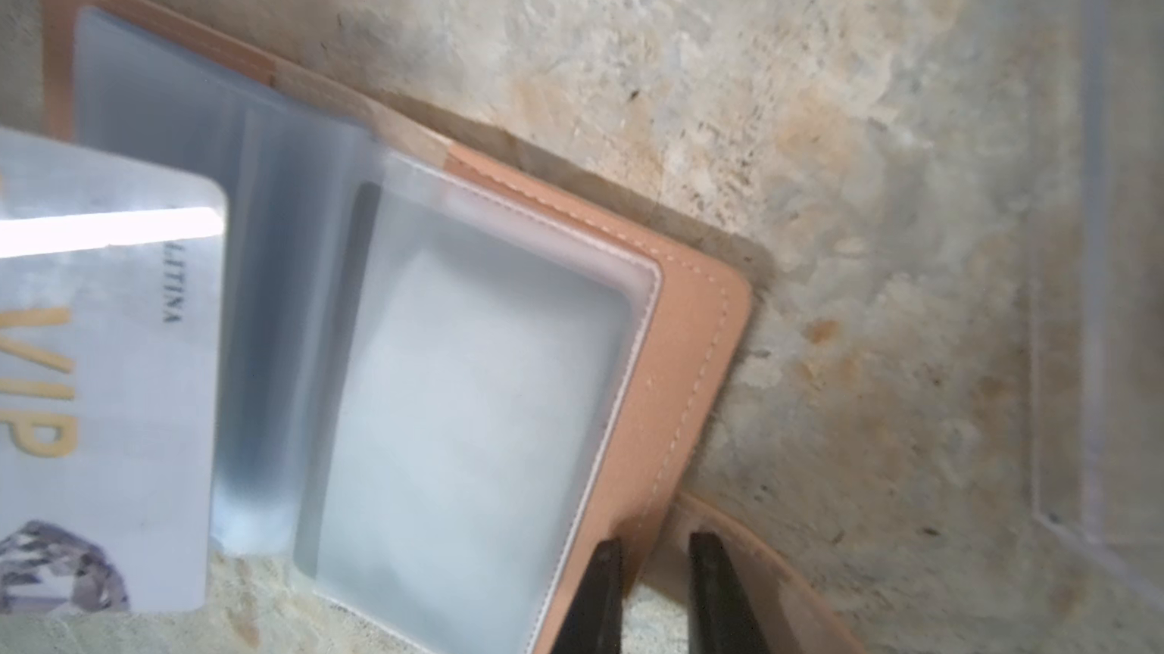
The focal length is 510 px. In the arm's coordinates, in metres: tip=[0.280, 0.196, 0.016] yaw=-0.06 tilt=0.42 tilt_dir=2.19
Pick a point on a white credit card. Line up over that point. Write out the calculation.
White credit card: pixel (87, 236)
Going straight down, the gripper lands at: (666, 549)
Gap right in the picture ≈ -0.081 m
Gap up in the picture ≈ 0.056 m
Picture right, in the arm's axes = (cos(yaw), sin(yaw)) = (cos(-0.06), sin(-0.06)) = (0.998, -0.060)
Picture up, in the arm's axes = (-sin(yaw), cos(yaw)) = (0.060, 0.998)
Move = gap right × picture right + gap up × picture up = -0.081 × (0.998, -0.060) + 0.056 × (0.060, 0.998) = (-0.077, 0.061) m
New position = tip + move = (0.280, 0.196) + (-0.077, 0.061) = (0.203, 0.257) m
Length of the move = √((-0.077)² + 0.061²) = 0.098 m
Already lined up (within 0.02 m)? 0.098 ≥ 0.02, so no
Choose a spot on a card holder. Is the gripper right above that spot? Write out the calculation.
Card holder: pixel (481, 347)
Going straight down, the gripper lands at: (666, 549)
Gap right in the picture ≈ -0.036 m
Gap up in the picture ≈ 0.035 m
Picture right, in the arm's axes = (cos(yaw), sin(yaw)) = (cos(-0.06), sin(-0.06)) = (0.998, -0.060)
Picture up, in the arm's axes = (-sin(yaw), cos(yaw)) = (0.060, 0.998)
Move = gap right × picture right + gap up × picture up = -0.036 × (0.998, -0.060) + 0.035 × (0.060, 0.998) = (-0.034, 0.037) m
New position = tip + move = (0.280, 0.196) + (-0.034, 0.037) = (0.246, 0.233) m
Length of the move = √((-0.034)² + 0.037²) = 0.050 m
Lined up (within 0.02 m)? 0.050 ≥ 0.02, so no
